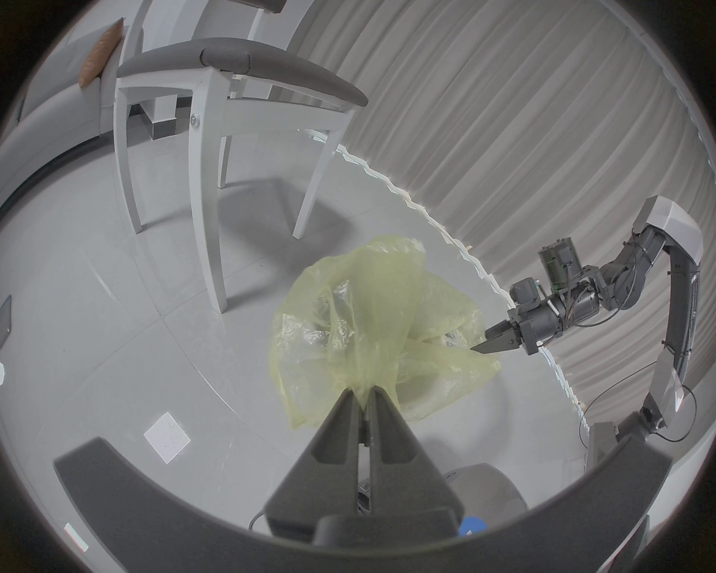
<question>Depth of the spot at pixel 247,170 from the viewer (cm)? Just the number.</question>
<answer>69.1</answer>
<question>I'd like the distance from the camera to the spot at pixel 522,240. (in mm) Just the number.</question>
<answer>1047</answer>
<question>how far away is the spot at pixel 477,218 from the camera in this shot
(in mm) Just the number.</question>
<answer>1167</answer>
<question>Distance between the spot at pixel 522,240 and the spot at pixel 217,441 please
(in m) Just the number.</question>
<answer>1.694</answer>
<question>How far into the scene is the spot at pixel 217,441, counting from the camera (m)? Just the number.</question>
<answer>0.235</answer>
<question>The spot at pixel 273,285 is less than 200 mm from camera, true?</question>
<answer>Nope.</answer>
